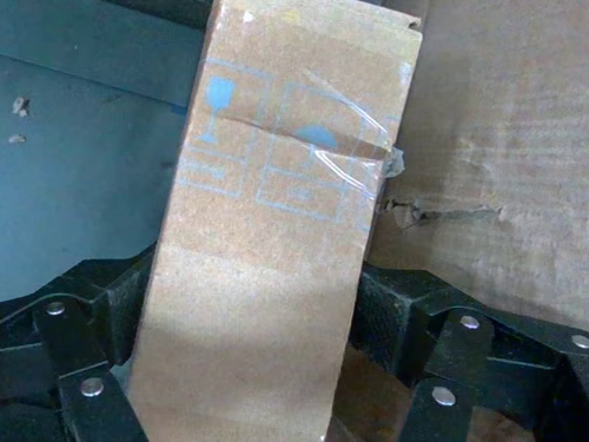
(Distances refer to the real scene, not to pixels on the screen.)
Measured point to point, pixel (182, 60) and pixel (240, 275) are 17.8 centimetres apart.
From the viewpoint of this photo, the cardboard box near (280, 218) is 12.9 centimetres away.
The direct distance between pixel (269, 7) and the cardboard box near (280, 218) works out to 5.2 centimetres.
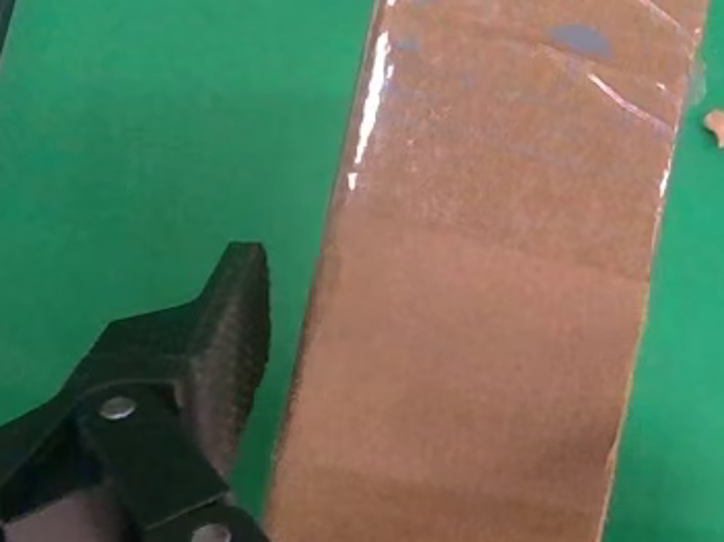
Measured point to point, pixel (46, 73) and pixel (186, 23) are 5.7 centimetres apart.
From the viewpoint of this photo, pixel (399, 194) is 15.1 centimetres away.
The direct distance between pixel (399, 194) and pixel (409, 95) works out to 1.7 centimetres.
